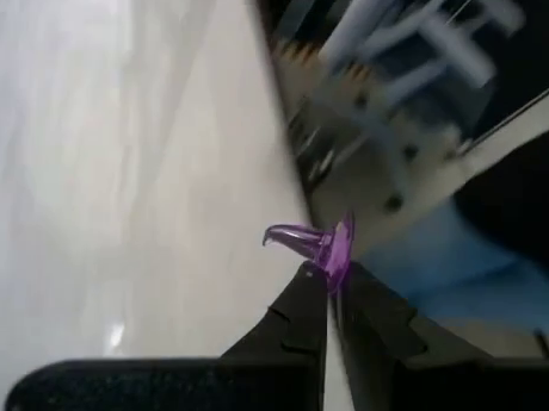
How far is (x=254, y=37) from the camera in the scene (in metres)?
0.475

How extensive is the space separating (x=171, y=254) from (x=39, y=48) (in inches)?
8.36

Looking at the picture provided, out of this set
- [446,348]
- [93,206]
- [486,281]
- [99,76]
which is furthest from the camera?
[486,281]

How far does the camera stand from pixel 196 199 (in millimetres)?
334

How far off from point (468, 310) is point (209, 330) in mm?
701

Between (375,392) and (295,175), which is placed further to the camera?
(295,175)

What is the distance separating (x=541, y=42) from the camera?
1293 millimetres

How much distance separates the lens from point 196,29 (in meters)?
0.437

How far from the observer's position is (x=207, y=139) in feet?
1.212

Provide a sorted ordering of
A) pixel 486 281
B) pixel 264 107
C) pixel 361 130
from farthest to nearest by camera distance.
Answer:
pixel 361 130
pixel 486 281
pixel 264 107

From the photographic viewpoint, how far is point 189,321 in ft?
0.932

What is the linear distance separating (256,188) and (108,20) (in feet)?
0.723

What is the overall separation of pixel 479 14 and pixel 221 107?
4.284 feet

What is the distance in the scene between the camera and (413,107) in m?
1.400

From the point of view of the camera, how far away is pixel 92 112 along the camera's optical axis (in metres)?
0.331

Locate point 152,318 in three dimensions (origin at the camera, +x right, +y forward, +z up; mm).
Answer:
(-85, 274, -80)

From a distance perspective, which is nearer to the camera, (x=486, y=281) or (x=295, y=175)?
(x=295, y=175)

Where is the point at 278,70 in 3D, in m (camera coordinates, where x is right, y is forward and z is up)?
(0.006, 0.463, 0.161)

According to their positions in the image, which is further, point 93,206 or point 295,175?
point 295,175

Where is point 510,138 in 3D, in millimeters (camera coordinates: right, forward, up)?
(1037, 1637, 294)

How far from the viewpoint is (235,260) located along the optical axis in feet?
1.058

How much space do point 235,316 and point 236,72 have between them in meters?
0.268

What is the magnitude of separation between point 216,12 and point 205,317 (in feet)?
1.183
